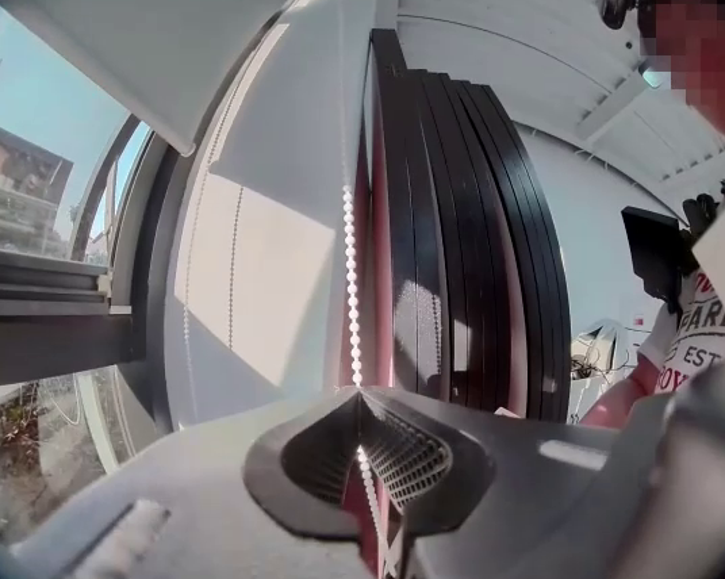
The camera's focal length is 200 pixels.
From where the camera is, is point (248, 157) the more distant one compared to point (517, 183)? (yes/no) no
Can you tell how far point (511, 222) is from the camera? The depth is 0.347 m.
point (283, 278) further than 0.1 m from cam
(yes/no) yes
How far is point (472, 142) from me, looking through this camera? It's 0.370 m away.
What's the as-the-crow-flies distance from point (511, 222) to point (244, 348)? roughly 0.498 m
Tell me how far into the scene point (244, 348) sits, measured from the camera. Roughly 0.212 m.
